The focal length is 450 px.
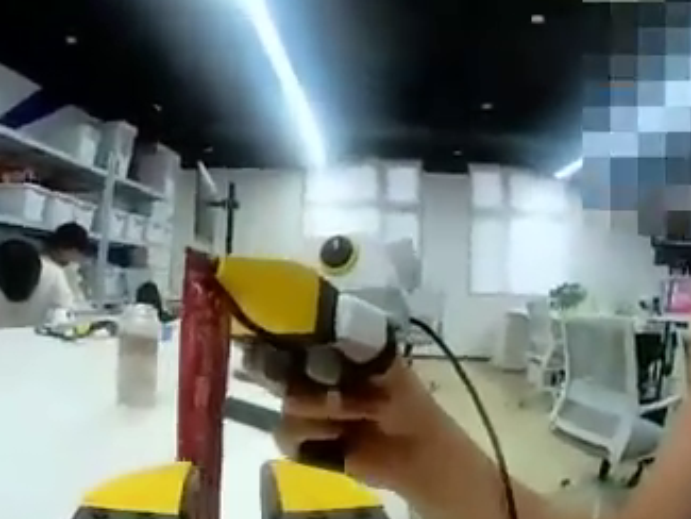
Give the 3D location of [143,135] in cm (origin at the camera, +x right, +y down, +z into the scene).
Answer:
(-221.2, -141.5, 452.3)

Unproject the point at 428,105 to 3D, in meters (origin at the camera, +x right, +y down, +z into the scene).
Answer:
(0.810, -1.396, 3.945)

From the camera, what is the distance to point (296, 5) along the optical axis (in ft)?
8.171

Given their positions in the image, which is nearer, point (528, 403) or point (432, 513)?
point (432, 513)

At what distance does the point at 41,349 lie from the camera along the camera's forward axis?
93.8cm

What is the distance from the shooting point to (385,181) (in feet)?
17.695

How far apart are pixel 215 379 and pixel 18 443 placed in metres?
0.478

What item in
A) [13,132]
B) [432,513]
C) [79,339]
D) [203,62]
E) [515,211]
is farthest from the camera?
[515,211]

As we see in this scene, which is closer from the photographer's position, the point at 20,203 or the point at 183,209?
the point at 20,203

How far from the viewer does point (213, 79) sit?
350.8 centimetres

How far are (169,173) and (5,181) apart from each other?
2223 mm

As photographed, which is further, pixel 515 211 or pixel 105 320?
pixel 515 211

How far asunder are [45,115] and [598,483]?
4.899 meters

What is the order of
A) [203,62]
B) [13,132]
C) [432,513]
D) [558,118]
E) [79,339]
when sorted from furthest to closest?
1. [558,118]
2. [203,62]
3. [13,132]
4. [79,339]
5. [432,513]

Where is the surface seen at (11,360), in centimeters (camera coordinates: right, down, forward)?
(-72.3, 23.2, 77.3)

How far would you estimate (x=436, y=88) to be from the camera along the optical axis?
11.738ft

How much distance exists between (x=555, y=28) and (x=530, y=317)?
2.612 metres

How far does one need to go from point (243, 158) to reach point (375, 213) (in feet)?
5.763

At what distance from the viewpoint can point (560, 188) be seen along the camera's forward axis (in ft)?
17.086

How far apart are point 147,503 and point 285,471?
0.033 meters

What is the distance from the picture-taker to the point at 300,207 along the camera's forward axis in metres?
5.428

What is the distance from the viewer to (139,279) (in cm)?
416.9

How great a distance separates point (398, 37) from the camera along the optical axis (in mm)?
2837
